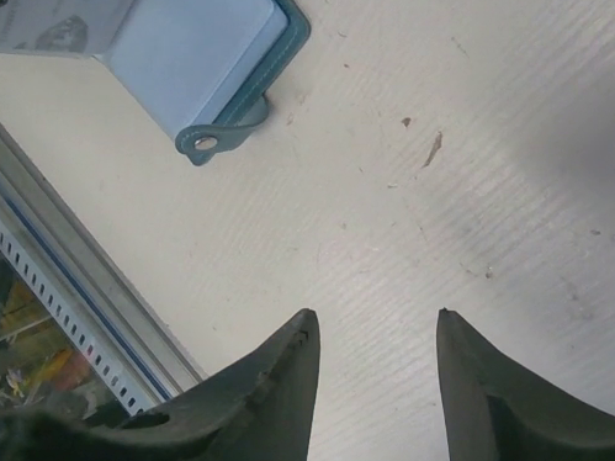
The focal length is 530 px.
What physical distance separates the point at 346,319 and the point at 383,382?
1.52 inches

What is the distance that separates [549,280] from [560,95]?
7.2cm

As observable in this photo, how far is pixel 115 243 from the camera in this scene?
37.5 centimetres

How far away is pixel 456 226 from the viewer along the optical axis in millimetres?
218

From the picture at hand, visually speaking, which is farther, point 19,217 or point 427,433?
point 19,217

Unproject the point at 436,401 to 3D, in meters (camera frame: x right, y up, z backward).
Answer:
(0.064, -0.085, -0.255)

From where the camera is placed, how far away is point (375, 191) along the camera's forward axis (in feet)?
0.779

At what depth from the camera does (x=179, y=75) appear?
0.268 metres

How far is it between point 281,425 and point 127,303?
13.01 inches

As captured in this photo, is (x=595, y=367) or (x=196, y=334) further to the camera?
(x=196, y=334)

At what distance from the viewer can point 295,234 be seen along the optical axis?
276mm

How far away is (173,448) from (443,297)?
0.648ft

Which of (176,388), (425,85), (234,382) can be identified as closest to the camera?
(234,382)

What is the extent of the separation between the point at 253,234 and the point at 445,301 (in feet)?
0.370

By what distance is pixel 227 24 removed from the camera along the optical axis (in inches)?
9.57

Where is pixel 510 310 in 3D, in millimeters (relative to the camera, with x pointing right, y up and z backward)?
(86, -34, -215)

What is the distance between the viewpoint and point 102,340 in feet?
1.424

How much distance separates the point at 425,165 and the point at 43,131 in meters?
0.276

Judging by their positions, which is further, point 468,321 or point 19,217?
point 19,217

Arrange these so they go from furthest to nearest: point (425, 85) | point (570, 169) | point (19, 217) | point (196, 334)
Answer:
point (19, 217) → point (196, 334) → point (425, 85) → point (570, 169)

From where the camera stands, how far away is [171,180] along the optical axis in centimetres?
31.8

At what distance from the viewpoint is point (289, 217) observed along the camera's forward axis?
27.4cm

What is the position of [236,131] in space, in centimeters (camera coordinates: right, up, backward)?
(-3.2, 4.6, -26.1)
